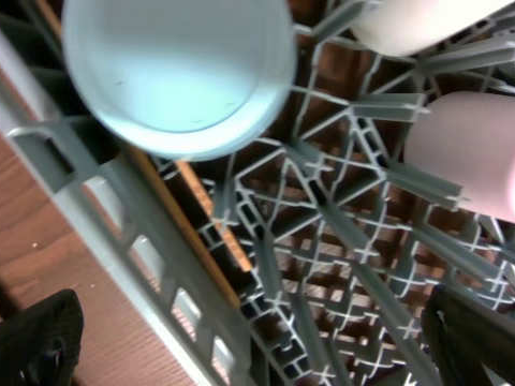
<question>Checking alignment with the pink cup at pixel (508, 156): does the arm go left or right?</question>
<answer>right</answer>
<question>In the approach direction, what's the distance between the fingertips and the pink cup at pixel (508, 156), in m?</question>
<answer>0.081</answer>
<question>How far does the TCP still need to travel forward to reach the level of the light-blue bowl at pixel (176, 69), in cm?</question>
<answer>8.3</answer>
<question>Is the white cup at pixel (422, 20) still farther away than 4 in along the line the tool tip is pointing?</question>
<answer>yes</answer>
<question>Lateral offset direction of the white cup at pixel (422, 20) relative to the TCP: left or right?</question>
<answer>right</answer>
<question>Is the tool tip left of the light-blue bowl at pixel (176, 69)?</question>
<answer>no</answer>
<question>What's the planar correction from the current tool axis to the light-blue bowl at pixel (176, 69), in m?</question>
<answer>0.030 to the left, then 0.057 up</answer>
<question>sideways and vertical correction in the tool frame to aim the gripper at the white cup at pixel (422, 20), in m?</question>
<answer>0.086 to the right, then 0.077 up</answer>
